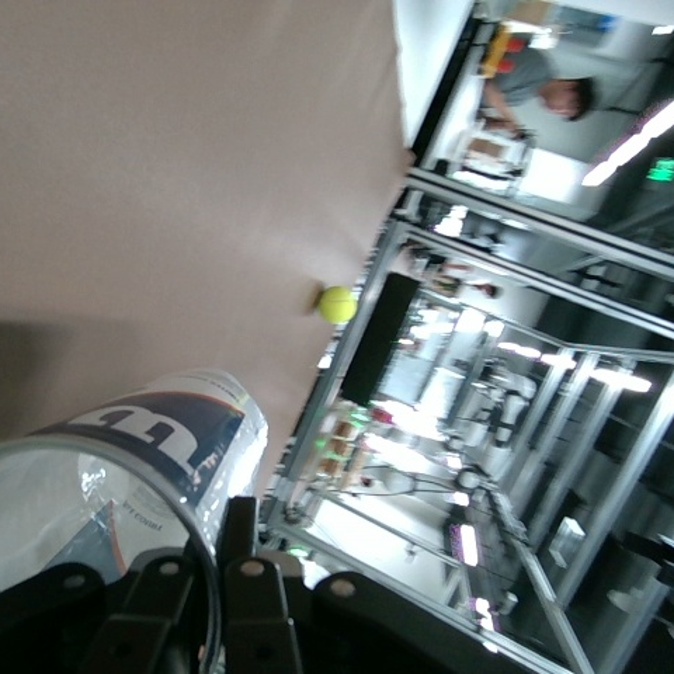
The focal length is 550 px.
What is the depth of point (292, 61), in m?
0.449
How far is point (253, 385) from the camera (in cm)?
79.3
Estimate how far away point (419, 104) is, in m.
1.117
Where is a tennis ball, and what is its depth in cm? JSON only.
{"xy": [336, 308], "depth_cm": 95.7}
